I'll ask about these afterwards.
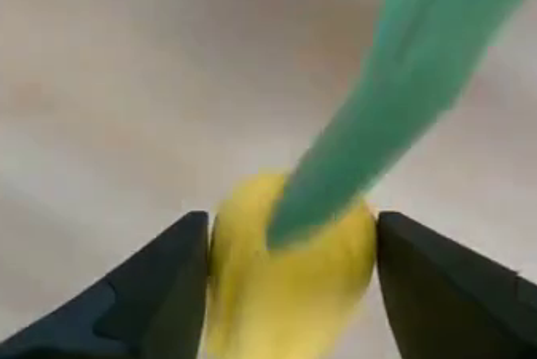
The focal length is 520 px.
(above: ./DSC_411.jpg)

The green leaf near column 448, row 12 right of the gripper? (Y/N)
Y.

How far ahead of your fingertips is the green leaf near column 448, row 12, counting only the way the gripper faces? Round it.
About 2 inches.

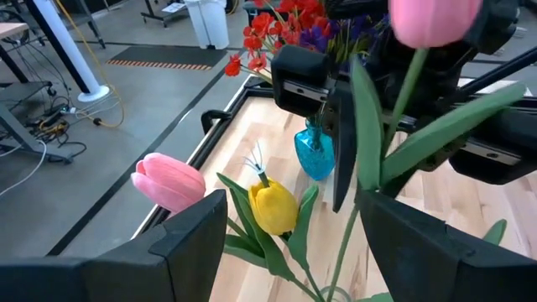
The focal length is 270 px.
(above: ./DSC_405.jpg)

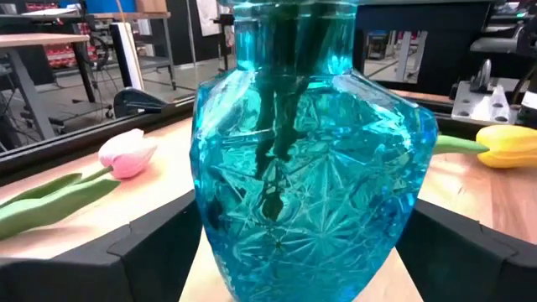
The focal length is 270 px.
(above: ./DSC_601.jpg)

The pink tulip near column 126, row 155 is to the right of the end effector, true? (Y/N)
N.

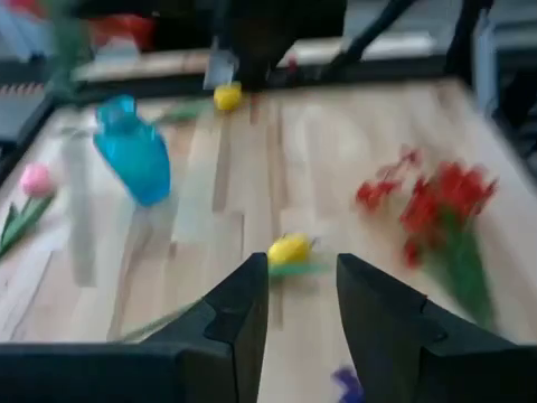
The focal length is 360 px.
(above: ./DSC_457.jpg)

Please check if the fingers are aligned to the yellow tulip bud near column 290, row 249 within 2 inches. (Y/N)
N.

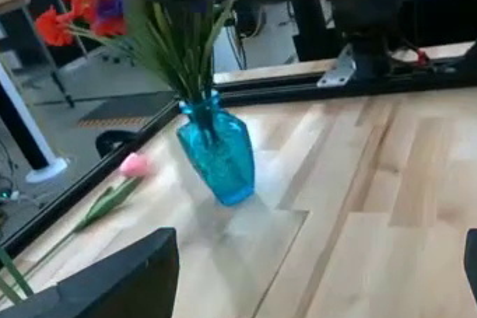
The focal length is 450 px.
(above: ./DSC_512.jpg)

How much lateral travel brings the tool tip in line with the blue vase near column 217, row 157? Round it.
Left: 3 inches.

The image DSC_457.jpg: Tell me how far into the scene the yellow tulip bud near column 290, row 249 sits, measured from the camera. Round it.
About 15 inches.

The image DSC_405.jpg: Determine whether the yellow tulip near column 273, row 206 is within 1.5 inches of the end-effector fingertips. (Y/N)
N.

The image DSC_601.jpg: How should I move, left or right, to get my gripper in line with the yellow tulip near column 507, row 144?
Right.

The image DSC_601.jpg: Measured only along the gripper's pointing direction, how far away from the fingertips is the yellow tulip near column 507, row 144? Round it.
About 4 inches.

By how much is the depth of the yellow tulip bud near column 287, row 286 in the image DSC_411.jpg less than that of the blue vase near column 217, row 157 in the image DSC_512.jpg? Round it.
16 inches.

